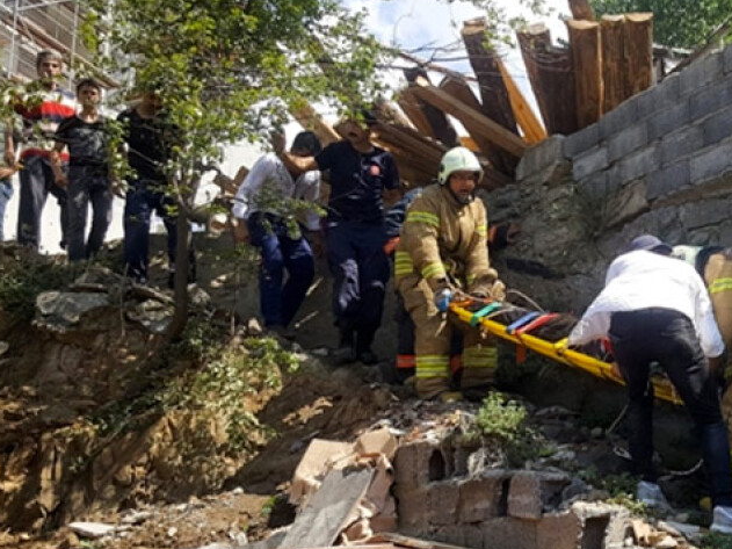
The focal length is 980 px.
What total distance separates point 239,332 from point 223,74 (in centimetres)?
187

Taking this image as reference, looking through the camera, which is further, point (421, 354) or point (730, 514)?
point (421, 354)

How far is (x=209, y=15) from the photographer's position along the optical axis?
6.95 m

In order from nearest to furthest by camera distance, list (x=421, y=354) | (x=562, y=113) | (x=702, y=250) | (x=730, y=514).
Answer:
(x=730, y=514) < (x=702, y=250) < (x=421, y=354) < (x=562, y=113)

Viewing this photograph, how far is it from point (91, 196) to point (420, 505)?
447 centimetres

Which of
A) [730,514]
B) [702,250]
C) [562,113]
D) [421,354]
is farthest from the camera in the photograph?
[562,113]

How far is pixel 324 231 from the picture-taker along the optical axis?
7.76 meters

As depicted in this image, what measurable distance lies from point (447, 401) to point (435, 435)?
76 cm

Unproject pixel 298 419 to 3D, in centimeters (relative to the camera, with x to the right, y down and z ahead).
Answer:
(-44, 97, 664)

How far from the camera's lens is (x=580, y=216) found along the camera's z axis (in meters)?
6.87

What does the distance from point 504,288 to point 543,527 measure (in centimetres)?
230

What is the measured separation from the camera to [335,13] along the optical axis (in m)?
7.30

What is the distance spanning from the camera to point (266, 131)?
22.6 feet

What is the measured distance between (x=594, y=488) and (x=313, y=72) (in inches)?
144

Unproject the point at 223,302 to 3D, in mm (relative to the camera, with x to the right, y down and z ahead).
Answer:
(-1211, 243, 8742)

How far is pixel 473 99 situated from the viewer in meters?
8.10

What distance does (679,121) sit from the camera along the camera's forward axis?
20.1 feet

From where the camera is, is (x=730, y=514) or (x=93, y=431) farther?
(x=93, y=431)

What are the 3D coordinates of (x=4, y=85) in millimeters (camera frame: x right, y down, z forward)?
(-2584, -1367, 7580)

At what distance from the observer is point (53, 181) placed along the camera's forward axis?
9081 millimetres

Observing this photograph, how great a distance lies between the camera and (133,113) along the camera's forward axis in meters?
7.49

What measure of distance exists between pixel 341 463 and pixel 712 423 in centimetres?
219

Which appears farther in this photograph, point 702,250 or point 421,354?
point 421,354
